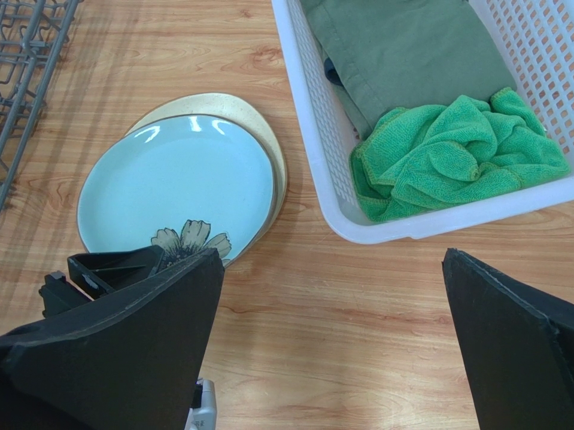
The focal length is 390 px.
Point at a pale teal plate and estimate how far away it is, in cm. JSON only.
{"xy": [178, 193], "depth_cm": 41.2}
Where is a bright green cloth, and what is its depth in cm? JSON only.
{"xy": [446, 156], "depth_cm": 31.8}
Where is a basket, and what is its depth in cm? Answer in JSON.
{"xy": [550, 34], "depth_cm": 36.2}
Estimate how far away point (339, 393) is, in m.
0.364
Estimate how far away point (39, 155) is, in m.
0.466
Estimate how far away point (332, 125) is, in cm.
38.4
